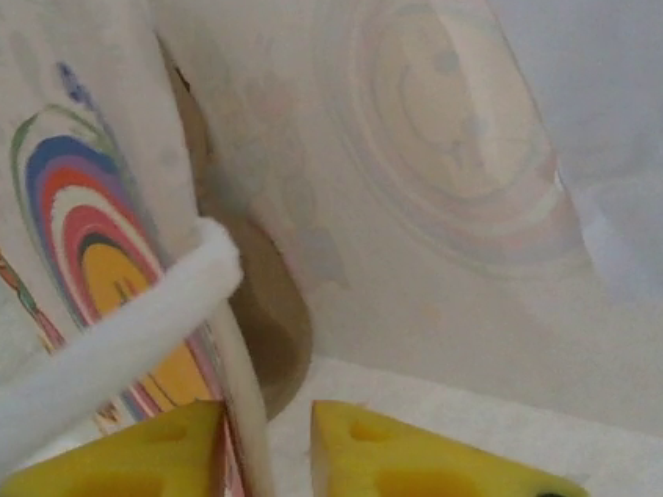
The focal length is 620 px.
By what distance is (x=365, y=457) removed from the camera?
2.93 inches

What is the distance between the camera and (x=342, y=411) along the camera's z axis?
8.7 centimetres

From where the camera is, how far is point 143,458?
0.072m

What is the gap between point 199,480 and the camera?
68mm

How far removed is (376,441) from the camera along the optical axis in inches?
3.15

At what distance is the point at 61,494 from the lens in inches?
2.56

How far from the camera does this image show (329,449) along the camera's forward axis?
0.076 m

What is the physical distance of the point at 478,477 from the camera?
0.234 ft

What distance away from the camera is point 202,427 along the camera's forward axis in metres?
0.081
